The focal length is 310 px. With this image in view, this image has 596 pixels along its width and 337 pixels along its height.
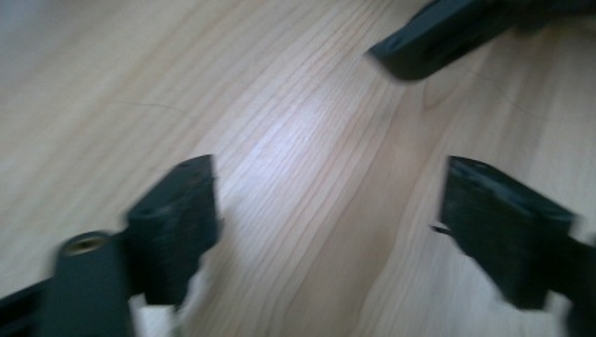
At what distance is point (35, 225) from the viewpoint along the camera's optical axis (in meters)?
0.107

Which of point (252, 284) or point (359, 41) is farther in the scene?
point (359, 41)

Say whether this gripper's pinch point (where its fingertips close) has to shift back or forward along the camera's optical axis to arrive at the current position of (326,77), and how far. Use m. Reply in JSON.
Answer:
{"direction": "forward", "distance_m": 0.036}

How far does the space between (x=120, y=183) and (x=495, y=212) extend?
0.404 feet

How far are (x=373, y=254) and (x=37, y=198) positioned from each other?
125mm

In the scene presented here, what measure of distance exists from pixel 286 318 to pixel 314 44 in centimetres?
12.9

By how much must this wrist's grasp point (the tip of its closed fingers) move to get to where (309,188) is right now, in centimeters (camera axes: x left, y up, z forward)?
(0.5, -0.1, 0.9)

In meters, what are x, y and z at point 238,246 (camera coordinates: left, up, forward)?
(0.022, -0.028, 0.110)

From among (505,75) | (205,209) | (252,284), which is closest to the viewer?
(205,209)

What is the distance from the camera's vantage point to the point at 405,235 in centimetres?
11.8

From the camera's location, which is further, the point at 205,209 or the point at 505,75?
the point at 505,75

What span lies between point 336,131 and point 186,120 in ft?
0.216

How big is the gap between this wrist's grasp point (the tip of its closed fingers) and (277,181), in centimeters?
2.0

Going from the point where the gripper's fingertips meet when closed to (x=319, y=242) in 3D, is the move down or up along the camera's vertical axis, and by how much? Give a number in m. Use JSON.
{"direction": "down", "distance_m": 0.020}

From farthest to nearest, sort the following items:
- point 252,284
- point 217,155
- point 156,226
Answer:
point 217,155, point 252,284, point 156,226

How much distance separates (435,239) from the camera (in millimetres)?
119

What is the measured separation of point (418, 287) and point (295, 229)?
1.93 inches

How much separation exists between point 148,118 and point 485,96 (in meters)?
0.162

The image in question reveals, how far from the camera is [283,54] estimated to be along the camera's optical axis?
154 mm

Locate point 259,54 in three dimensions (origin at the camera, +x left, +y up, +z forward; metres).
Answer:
(0.019, 0.057, 0.152)

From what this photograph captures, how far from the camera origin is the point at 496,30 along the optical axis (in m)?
0.103

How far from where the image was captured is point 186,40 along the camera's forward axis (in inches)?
5.97

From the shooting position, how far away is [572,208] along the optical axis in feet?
0.429

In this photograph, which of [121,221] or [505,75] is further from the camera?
[505,75]

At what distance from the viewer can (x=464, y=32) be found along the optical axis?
101 mm

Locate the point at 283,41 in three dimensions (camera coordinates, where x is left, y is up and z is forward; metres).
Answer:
(0.008, 0.066, 0.157)

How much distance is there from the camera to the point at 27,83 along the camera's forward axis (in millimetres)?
132
